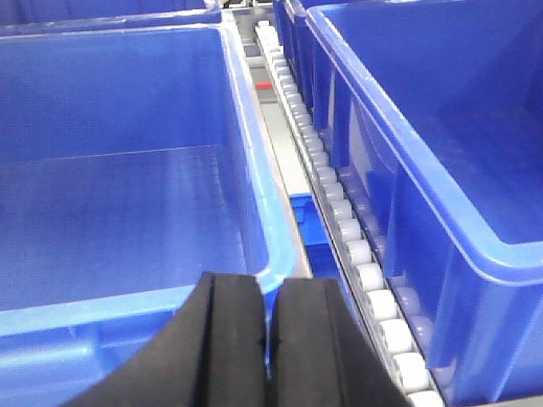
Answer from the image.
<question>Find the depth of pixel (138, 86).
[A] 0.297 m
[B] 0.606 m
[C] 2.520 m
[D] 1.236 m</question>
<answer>B</answer>
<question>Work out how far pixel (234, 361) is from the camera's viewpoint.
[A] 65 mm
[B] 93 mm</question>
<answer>B</answer>
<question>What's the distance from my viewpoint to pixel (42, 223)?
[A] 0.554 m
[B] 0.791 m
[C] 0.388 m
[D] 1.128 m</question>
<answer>A</answer>
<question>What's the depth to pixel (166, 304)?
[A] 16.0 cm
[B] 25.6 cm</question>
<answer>B</answer>
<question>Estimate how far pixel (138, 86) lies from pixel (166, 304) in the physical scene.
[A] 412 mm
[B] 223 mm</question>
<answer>A</answer>
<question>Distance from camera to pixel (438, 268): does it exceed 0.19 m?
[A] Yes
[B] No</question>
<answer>A</answer>
